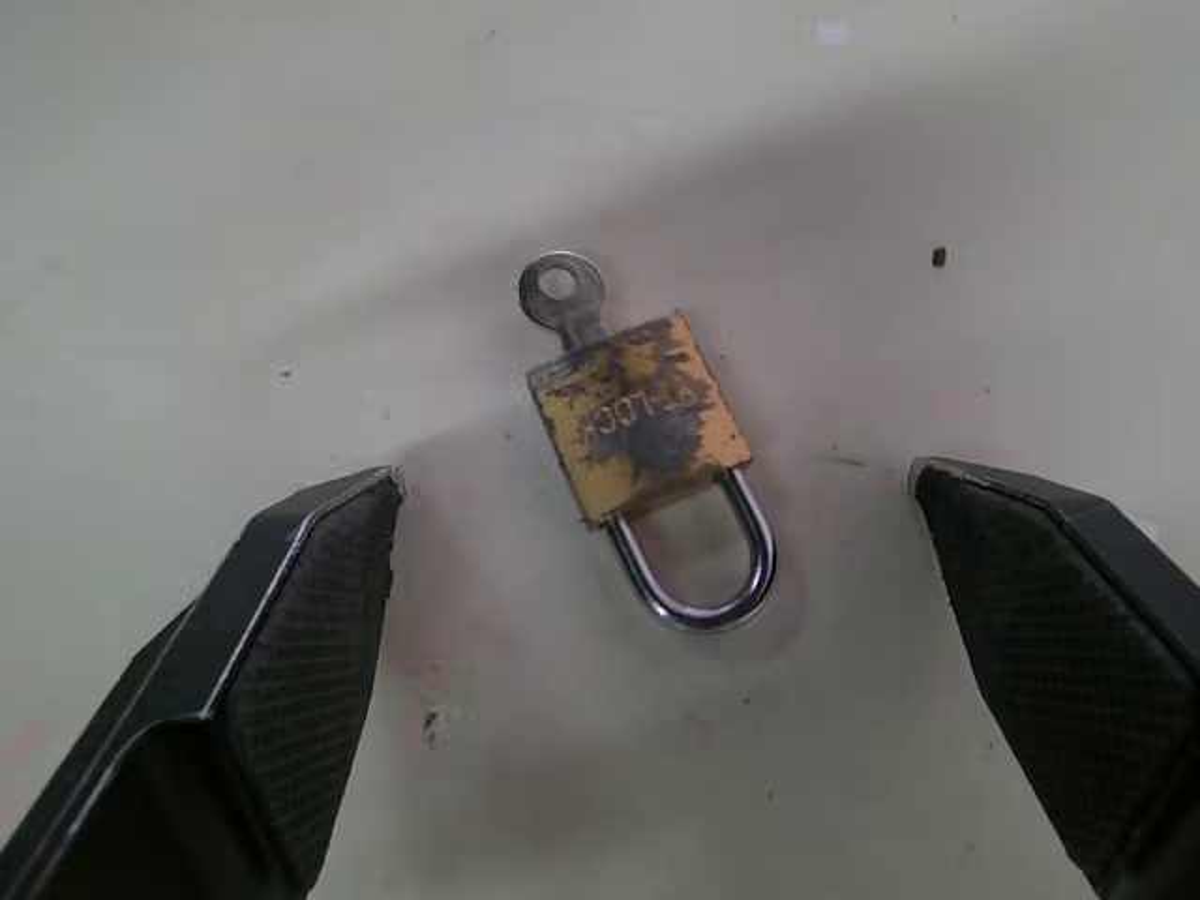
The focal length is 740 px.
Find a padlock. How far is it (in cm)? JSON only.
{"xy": [640, 422], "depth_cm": 10.0}
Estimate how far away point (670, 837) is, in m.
0.092
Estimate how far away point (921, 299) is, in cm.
11.4
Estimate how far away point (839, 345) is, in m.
0.112
